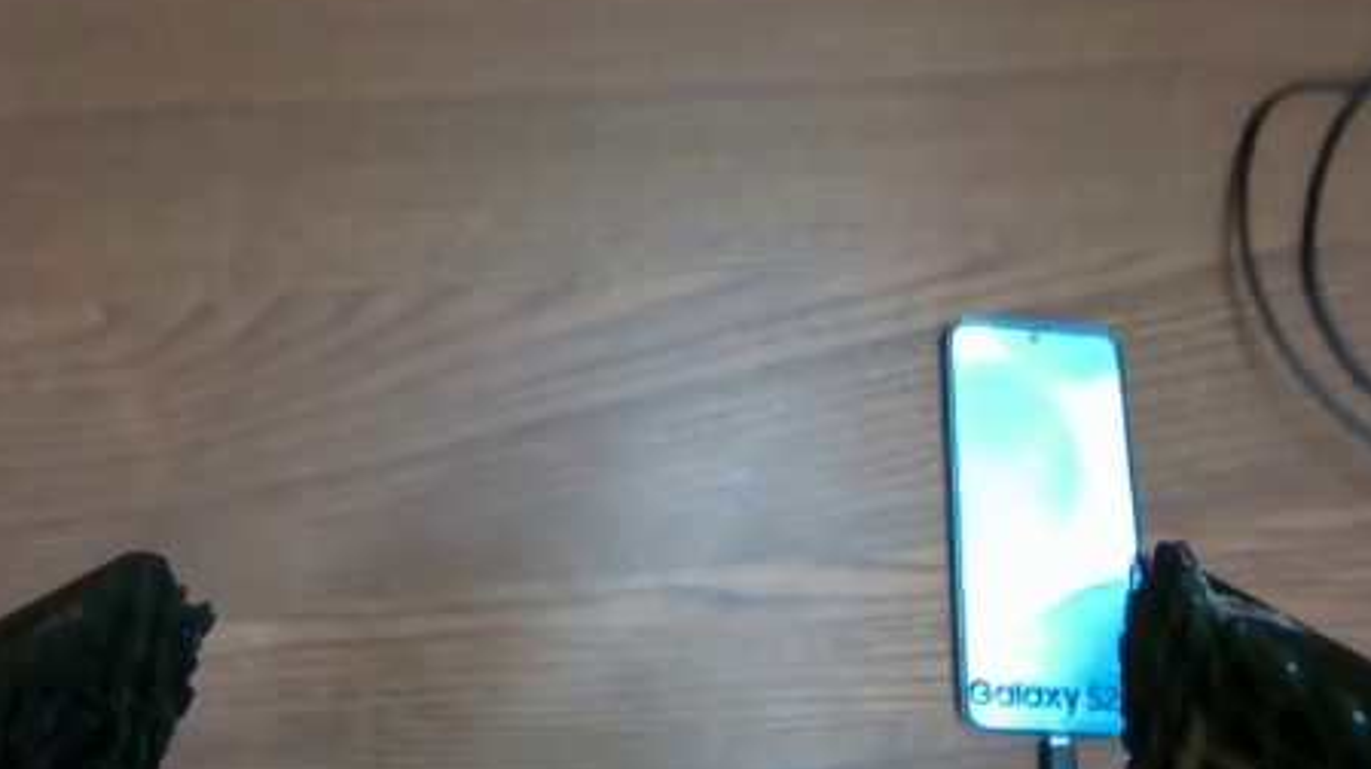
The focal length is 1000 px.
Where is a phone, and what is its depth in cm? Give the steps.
Position in the image: (1039, 407)
Edge pixels: (1036, 322), (1053, 733)
Span in the image = √((1053 − 1036)² + (733 − 322)²) = 411 px
Real span ≈ 15.9 cm
Depth = focal length × real span ÷ span in the image = 1000 × 15.9 ÷ 411 = 38.7 cm
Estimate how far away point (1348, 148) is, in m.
0.48
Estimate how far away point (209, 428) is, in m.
0.38
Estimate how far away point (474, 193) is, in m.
0.42
